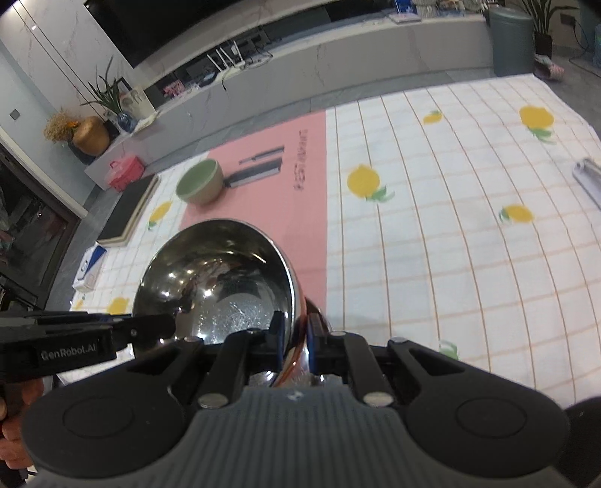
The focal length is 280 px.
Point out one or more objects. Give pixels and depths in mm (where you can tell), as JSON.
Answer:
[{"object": "green bowl", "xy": [200, 181]}, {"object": "steel bowl", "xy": [214, 282], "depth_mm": 197}, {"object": "lemon-print tablecloth", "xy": [451, 244], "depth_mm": 286}]

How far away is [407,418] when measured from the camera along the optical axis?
0.05m

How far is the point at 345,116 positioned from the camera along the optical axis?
0.49 m

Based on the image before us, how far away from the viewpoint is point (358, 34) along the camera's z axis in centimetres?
107.3

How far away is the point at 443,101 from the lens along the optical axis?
0.41 metres

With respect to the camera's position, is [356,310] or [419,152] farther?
[419,152]

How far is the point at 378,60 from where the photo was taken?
1179mm

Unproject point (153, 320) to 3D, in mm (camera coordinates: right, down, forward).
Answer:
(-93, 44, 163)

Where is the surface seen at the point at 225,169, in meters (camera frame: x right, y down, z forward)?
(-0.146, -0.172, 0.551)

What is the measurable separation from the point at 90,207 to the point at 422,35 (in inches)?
115.77

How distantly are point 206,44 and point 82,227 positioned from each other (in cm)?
188.3

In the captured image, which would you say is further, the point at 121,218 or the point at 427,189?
the point at 121,218

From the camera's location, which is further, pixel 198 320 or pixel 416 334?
pixel 416 334

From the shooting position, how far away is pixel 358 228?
0.35 metres

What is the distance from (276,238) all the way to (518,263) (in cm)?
31.4

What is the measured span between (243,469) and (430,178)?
1.268ft

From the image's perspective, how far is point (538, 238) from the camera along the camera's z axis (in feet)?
0.78

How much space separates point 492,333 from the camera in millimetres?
219
